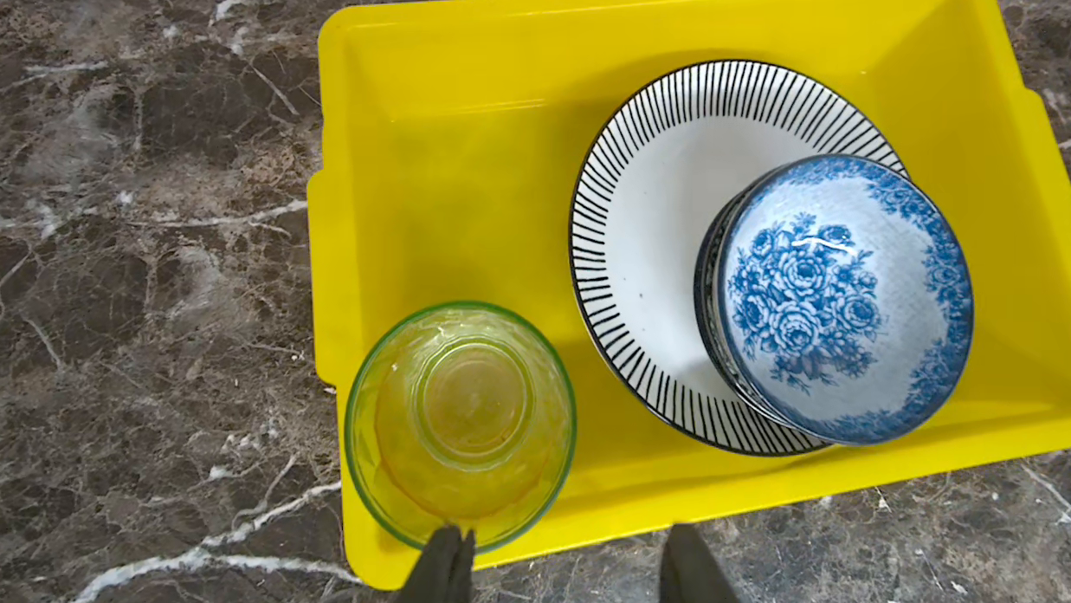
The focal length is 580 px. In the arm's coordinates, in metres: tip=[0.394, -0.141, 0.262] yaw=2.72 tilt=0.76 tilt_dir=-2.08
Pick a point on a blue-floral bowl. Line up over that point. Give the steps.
Blue-floral bowl: pixel (832, 269)
Going straight down, the gripper lands at: (523, 481)
Gap right in the image ≈ 0.157 m
Gap up in the image ≈ 0.090 m
Image right, in the arm's axes = (cos(yaw), sin(yaw)) = (cos(2.72), sin(2.72)) = (-0.912, 0.409)
Image up, in the arm's axes = (-sin(yaw), cos(yaw)) = (-0.409, -0.912)
Move = gap right × image right + gap up × image up = 0.157 × (-0.912, 0.409) + 0.090 × (-0.409, -0.912) = (-0.180, -0.018) m
Goal = tip + move = (0.394, -0.141) + (-0.180, -0.018) = (0.214, -0.159) m
Length of the move = √((-0.180)² + (-0.018)²) = 0.181 m
Lined up to begin with (within 0.02 m)? 0.181 ≥ 0.02, so no
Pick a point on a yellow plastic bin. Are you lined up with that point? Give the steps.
Yellow plastic bin: pixel (468, 93)
Going straight down, the gripper lands at: (523, 481)
Gap right in the image ≈ -0.034 m
Gap up in the image ≈ 0.200 m
Image right, in the arm's axes = (cos(yaw), sin(yaw)) = (cos(2.72), sin(2.72)) = (-0.912, 0.409)
Image up, in the arm's axes = (-sin(yaw), cos(yaw)) = (-0.409, -0.912)
Move = gap right × image right + gap up × image up = -0.034 × (-0.912, 0.409) + 0.200 × (-0.409, -0.912) = (-0.051, -0.196) m
Goal = tip + move = (0.394, -0.141) + (-0.051, -0.196) = (0.343, -0.337) m
Length of the move = √((-0.051)² + (-0.196)²) = 0.203 m
Lined up (within 0.02 m)? 0.203 ≥ 0.02, so no
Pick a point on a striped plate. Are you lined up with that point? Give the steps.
Striped plate: pixel (734, 118)
Going straight down, the gripper lands at: (523, 481)
Gap right in the image ≈ 0.125 m
Gap up in the image ≈ 0.183 m
Image right, in the arm's axes = (cos(yaw), sin(yaw)) = (cos(2.72), sin(2.72)) = (-0.912, 0.409)
Image up, in the arm's axes = (-sin(yaw), cos(yaw)) = (-0.409, -0.912)
Move = gap right × image right + gap up × image up = 0.125 × (-0.912, 0.409) + 0.183 × (-0.409, -0.912) = (-0.189, -0.116) m
Goal = tip + move = (0.394, -0.141) + (-0.189, -0.116) = (0.205, -0.257) m
Length of the move = √((-0.189)² + (-0.116)²) = 0.222 m
Lined up (within 0.02 m)? 0.222 ≥ 0.02, so no
